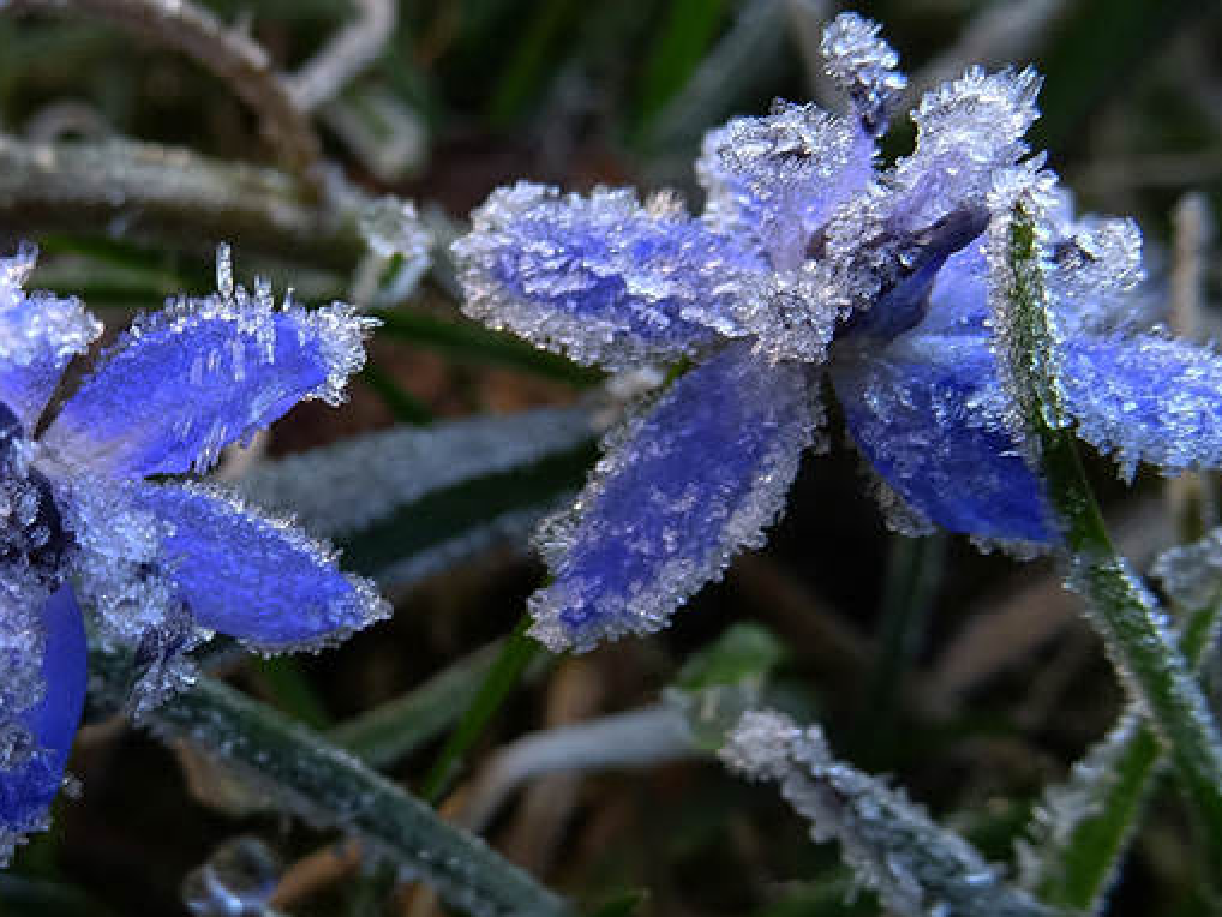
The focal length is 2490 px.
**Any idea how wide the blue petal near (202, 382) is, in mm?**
Approx. 5mm.

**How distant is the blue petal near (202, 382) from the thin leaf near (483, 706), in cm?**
Approx. 3cm.

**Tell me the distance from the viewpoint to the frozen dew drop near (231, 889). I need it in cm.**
Approx. 11cm.

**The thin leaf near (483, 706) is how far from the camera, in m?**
Approx. 0.11m.

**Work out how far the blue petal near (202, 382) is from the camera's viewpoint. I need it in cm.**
Approx. 9cm.

